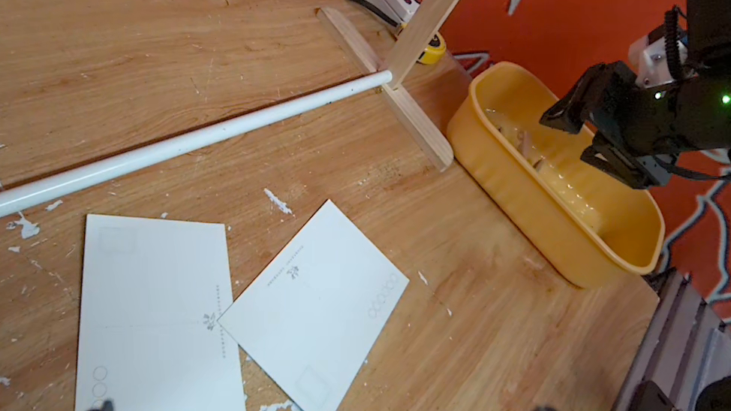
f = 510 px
Looking at the card at (308, 316), how wide is it, in cm? A rough figure will do. -> 9 centimetres
Is it the card at (308, 316) or the yellow tray that's closer to the camera? -> The card
